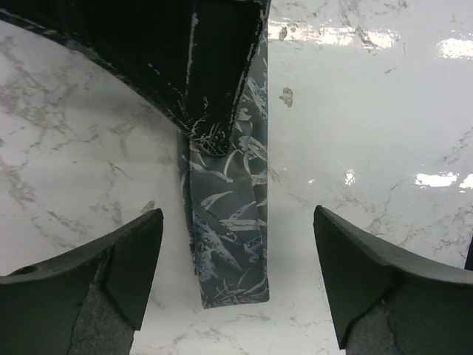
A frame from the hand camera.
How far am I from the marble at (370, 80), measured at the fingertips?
11.0 centimetres
